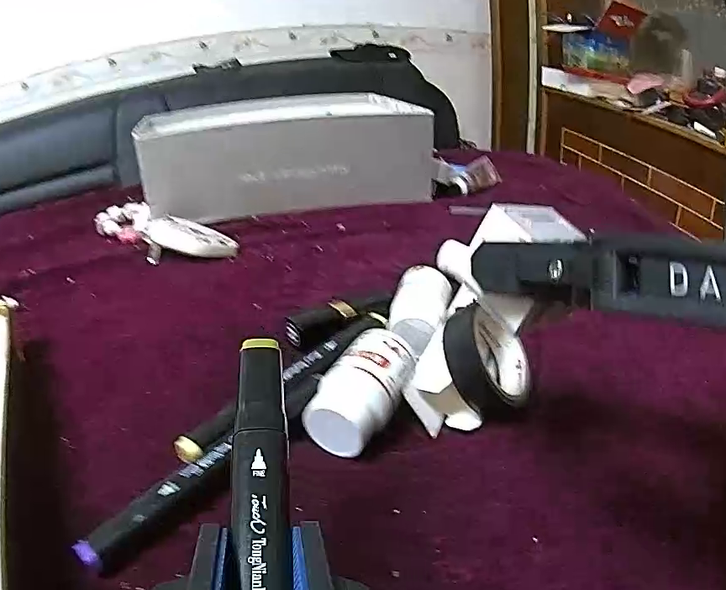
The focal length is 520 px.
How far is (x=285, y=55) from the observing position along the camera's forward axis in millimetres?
1604

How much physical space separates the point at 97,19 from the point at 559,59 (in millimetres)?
1376

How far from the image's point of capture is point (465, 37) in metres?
1.793

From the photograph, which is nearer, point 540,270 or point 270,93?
point 540,270

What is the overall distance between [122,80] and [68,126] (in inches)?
11.81

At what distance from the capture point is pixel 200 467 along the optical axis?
0.658 ft

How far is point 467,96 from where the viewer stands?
1.886m

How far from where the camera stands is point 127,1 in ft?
4.376

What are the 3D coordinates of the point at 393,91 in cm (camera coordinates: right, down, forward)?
(12.3, -65.6, 156.6)

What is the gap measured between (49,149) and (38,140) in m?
0.046

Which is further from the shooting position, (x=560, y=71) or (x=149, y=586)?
(x=560, y=71)

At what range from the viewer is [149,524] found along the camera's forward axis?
176 millimetres

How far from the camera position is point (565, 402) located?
0.269 meters

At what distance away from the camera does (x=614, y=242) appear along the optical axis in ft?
0.351

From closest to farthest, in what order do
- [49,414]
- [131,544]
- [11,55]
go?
[131,544]
[49,414]
[11,55]

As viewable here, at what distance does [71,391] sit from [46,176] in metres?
1.248

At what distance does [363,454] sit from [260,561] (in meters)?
0.137

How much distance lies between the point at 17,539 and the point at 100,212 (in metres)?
0.465

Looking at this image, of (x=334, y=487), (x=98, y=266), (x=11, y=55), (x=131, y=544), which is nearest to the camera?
(x=131, y=544)

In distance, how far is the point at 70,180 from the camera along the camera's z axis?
4.088 feet

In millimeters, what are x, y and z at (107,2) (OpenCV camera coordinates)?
(-718, -991, 1309)

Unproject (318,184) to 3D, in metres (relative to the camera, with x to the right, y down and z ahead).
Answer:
(-0.040, -0.109, 0.499)

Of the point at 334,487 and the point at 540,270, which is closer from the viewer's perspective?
the point at 540,270
